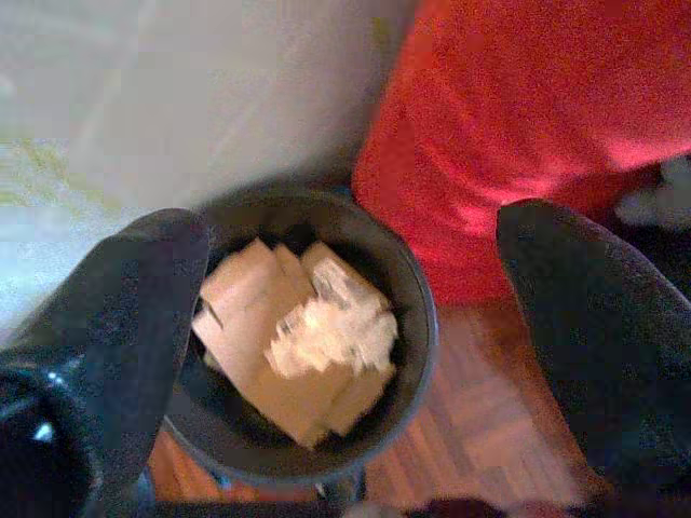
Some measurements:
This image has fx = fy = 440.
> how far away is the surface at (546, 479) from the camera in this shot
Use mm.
approximately 661 mm
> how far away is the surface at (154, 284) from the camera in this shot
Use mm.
approximately 70 mm
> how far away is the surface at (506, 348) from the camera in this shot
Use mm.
approximately 701 mm
